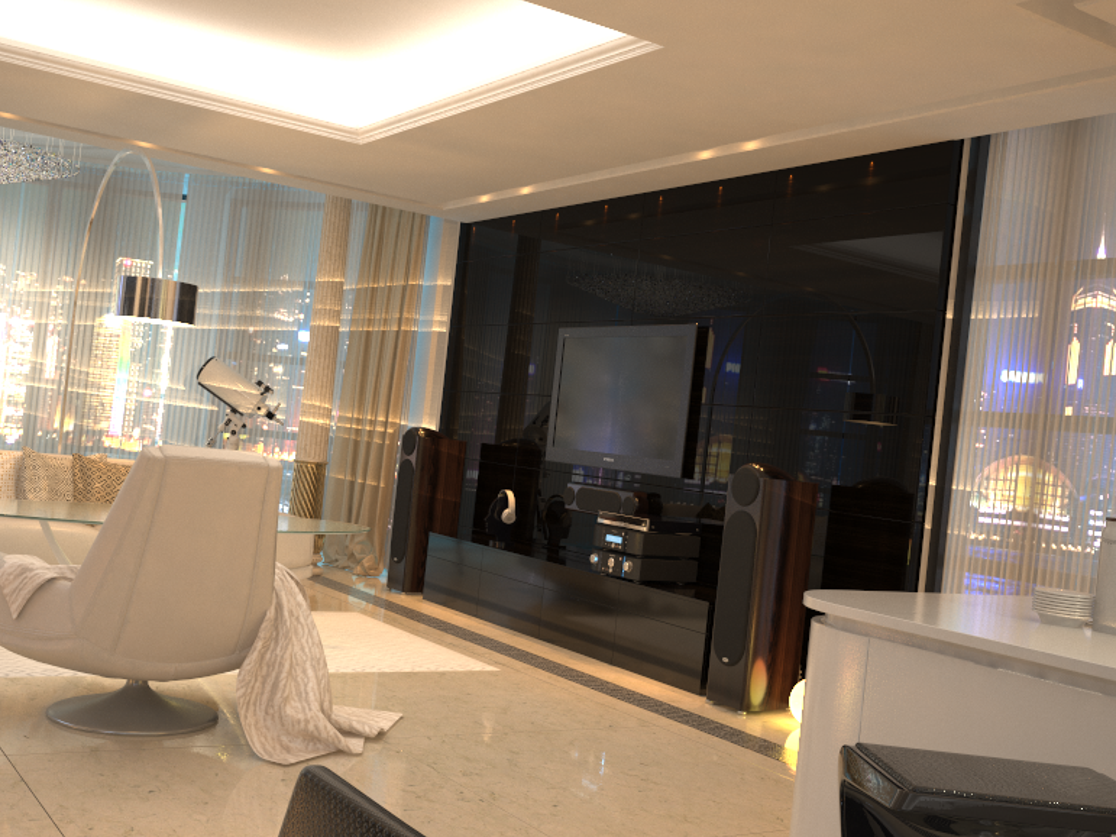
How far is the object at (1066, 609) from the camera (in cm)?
241.3
